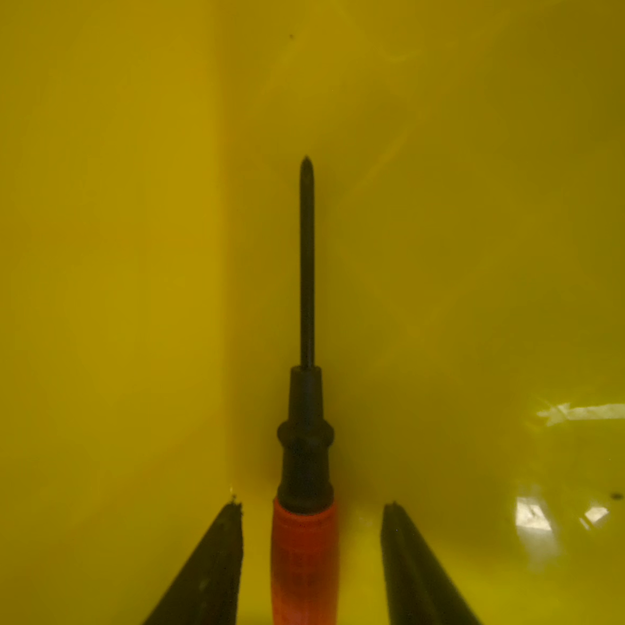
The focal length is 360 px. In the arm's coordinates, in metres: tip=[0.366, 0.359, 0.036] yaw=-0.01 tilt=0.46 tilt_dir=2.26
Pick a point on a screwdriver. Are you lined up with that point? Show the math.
Screwdriver: at (305, 525)
Spot straight below the gripper: (311, 523)
Gap right in the image: about -0.001 m
Gap up in the image: about 0.002 m
Image right, in the arm's axes = (cos(yaw), sin(yaw)) = (cos(-0.01), sin(-0.01)) = (1.000, -0.010)
Image up, in the arm's axes = (-sin(yaw), cos(yaw)) = (0.010, 1.000)
Move = gap right * image right + gap up * image up = -0.001 * (1.000, -0.010) + 0.002 * (0.010, 1.000) = (-0.001, 0.002) m
Goal = tip + move = (0.366, 0.359) + (-0.001, 0.002) = (0.365, 0.361) m
Distance to move = sqrt((-0.001)^2 + 0.002^2) = 0.002 m
Lined up (within 0.02 m)? 0.002 < 0.02, so yes
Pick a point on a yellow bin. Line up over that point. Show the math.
Yellow bin: at (586, 203)
Spot straight below the gripper: (311, 523)
Gap right in the image: about 0.059 m
Gap up in the image: about 0.075 m
Image right, in the arm's axes = (cos(yaw), sin(yaw)) = (cos(-0.01), sin(-0.01)) = (1.000, -0.010)
Image up, in the arm's axes = (-sin(yaw), cos(yaw)) = (0.010, 1.000)
Move = gap right * image right + gap up * image up = 0.059 * (1.000, -0.010) + 0.075 * (0.010, 1.000) = (0.060, 0.074) m
Goal = tip + move = (0.366, 0.359) + (0.060, 0.074) = (0.426, 0.433) m
Distance to move = sqrt(0.060^2 + 0.074^2) = 0.095 m
Lined up to begin with (within 0.02 m)? 0.095 >= 0.02, so no
